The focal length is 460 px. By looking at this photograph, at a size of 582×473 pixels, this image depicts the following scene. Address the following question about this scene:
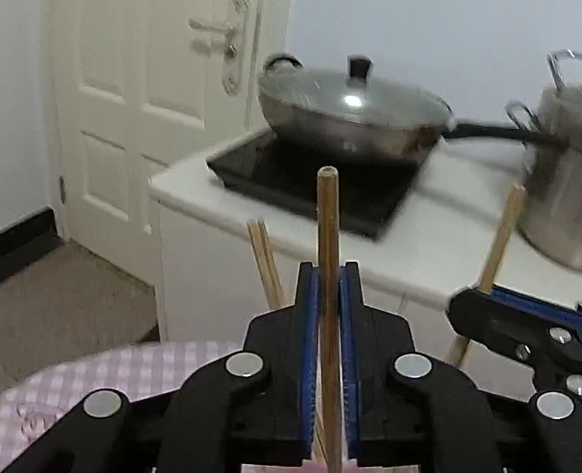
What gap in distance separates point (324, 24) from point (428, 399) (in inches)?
37.82

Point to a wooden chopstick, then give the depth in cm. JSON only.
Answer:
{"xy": [328, 225], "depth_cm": 13.5}

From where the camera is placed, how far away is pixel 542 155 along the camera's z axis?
575 mm

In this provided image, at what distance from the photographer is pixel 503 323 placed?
5.56 inches

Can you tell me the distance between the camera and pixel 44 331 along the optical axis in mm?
1312

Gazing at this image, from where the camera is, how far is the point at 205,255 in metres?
0.656

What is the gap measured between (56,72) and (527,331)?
5.352ft

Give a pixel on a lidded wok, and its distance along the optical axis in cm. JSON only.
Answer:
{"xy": [347, 112], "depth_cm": 60.3}

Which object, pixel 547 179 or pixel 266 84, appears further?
pixel 266 84

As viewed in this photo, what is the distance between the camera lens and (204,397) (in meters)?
0.076

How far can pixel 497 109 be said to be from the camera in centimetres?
82.4

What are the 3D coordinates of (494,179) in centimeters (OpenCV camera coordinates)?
(39.6, -10.3, 83.0)

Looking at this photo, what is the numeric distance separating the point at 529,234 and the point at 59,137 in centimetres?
152.9

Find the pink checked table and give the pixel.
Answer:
(43, 417)

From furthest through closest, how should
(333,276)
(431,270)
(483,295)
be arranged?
1. (431,270)
2. (483,295)
3. (333,276)

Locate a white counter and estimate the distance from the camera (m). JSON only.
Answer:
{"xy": [457, 254], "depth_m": 0.591}

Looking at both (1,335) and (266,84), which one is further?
(1,335)

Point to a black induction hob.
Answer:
[311, 178]

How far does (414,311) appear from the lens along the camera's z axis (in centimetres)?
54.2

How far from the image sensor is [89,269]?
1.609 metres

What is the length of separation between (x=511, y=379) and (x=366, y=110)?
0.419 m

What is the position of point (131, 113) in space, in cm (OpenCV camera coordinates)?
(-48.2, -35.1, 128.1)
